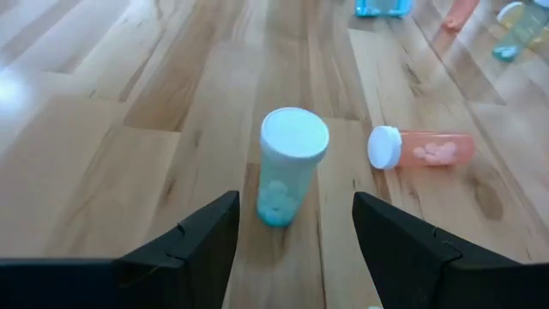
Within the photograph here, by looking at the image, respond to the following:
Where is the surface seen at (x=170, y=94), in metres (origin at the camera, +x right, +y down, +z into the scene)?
(-0.076, -0.045, 0.199)

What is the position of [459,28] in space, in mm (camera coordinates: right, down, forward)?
(216, -151, 325)

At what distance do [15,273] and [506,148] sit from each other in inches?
10.61

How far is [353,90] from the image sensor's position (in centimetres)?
22.8

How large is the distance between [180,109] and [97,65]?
0.267 ft

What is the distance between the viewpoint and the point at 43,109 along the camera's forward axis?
0.18m

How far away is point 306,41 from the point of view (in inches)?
10.53

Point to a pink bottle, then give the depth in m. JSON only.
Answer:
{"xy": [421, 148], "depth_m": 0.174}

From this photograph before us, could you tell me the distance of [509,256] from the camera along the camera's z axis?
15.2 cm

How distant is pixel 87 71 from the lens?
20.4 centimetres

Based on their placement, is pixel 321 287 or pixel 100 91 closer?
pixel 321 287

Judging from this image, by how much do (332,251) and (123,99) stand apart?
0.17 meters

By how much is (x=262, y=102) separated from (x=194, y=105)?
0.161 ft

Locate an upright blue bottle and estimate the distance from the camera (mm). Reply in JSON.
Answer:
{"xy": [287, 167], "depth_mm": 104}

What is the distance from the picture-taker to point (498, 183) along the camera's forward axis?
0.18 meters

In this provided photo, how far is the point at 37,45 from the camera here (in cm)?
21.6

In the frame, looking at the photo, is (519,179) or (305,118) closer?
(305,118)

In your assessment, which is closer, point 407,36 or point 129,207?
point 129,207

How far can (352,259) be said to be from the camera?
0.14 m
